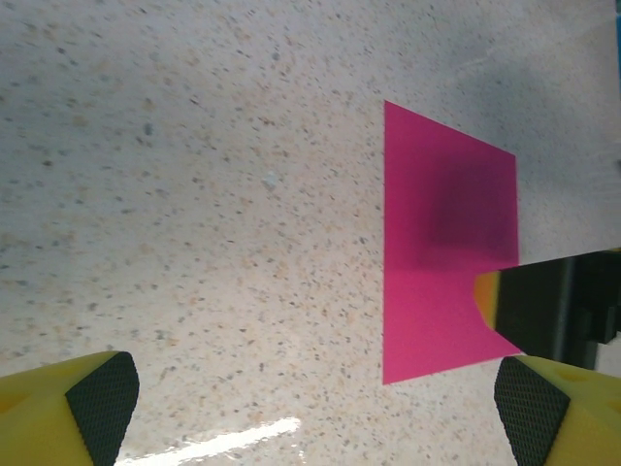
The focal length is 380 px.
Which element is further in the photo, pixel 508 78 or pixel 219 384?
pixel 508 78

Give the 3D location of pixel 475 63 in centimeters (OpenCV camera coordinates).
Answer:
(14.9, -15.2, 33.8)

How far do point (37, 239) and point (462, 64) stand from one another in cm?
33.1

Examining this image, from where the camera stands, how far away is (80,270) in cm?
14.6

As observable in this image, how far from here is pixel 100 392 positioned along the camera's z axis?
0.260ft

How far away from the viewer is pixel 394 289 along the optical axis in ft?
0.83

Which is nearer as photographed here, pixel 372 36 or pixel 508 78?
pixel 372 36

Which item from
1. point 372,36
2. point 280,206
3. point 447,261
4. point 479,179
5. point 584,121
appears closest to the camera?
point 280,206

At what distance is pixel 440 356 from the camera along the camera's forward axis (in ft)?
0.91

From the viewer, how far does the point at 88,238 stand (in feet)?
0.49

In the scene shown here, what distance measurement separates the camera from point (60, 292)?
0.14 meters

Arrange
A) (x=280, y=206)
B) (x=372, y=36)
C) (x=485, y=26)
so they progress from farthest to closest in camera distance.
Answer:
(x=485, y=26), (x=372, y=36), (x=280, y=206)

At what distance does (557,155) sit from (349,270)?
351mm

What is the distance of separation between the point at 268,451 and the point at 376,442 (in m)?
0.08

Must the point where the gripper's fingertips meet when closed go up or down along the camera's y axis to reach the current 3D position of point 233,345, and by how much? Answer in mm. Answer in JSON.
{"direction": "down", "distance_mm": 20}

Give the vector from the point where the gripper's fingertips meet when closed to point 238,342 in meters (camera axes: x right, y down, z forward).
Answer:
(-0.036, 0.019, 0.091)

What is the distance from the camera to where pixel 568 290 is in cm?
18.8

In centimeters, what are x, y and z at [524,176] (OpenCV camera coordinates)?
(21.7, -5.7, 38.0)

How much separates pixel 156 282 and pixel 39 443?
104 mm

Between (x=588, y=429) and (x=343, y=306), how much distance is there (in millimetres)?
165

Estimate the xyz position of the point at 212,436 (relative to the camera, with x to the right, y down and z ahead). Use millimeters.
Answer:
(-45, 94, 173)

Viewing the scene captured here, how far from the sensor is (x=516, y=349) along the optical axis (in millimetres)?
346

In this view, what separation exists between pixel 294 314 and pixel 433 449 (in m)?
0.16

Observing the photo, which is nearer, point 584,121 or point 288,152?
point 288,152

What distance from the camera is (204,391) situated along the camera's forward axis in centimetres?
17.2

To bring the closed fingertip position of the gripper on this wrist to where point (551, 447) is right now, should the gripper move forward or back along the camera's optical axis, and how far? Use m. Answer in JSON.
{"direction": "back", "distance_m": 0.021}

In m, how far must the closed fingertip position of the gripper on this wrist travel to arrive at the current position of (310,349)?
0.12
